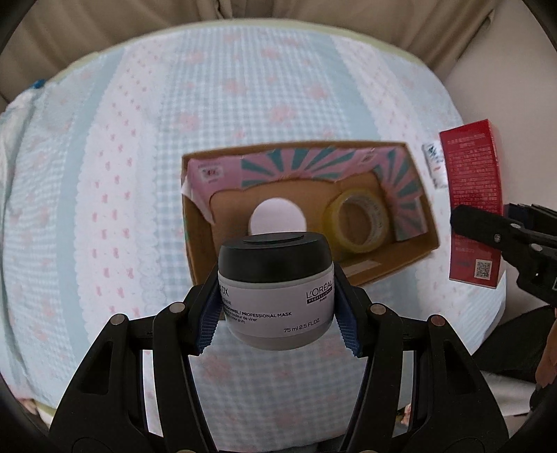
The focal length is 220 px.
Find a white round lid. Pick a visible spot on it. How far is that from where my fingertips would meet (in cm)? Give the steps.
Where the fingertips would meet: at (278, 271), depth ≈ 13.1 cm
White round lid: at (277, 216), depth ≈ 26.6 cm
Ahead = object depth − fingertip depth = 26.6 − 13.1 = 13.5 cm
Right of the fingertips ≈ -0.2 cm
Down from the fingertips ≈ -3.4 cm
Distance = √(ahead² + right² + down²) = √(13.5² + (-0.2)² + (-3.4)²) = 13.9 cm
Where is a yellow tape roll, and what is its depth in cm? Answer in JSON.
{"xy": [357, 220], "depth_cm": 33.6}
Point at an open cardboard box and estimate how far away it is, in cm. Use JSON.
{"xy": [393, 268], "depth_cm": 22.7}
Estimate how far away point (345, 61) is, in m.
0.450
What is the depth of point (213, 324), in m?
0.085
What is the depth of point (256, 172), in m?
0.283
